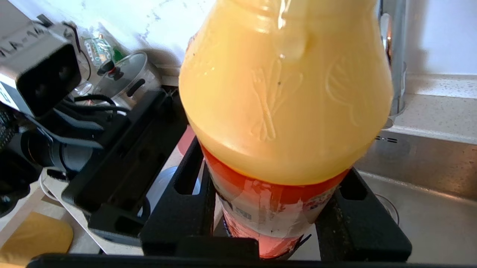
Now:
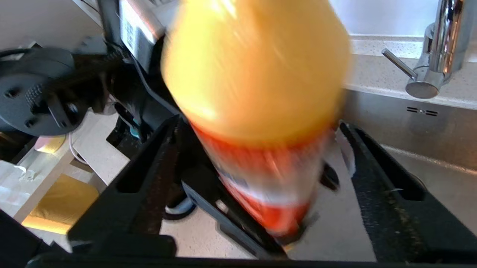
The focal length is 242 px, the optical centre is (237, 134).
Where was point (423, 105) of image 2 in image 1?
[384, 133]
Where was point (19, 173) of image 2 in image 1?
out of view
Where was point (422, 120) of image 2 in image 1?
[386, 147]
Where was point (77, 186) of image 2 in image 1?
[48, 223]
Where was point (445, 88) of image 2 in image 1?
[400, 118]
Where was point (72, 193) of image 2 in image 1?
[42, 232]
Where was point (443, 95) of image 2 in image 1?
[399, 124]
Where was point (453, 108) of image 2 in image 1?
[409, 136]
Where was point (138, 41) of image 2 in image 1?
moved
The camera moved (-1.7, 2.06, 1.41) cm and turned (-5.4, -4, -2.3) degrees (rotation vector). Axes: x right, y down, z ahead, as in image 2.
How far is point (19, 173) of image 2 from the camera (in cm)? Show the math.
Same point in image 1: out of view, so can't triangulate
Estimated depth: about 111.2 cm
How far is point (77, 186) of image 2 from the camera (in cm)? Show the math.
Same point in image 1: (48, 223)
Lens distortion: small
With the camera's turn undone = (48, 223) rotated by (5.4, 4, 2.3) degrees = (76, 188)
Parallax in y = 188 - 186 = 2 px, too small to triangulate
Estimated depth: about 201.9 cm
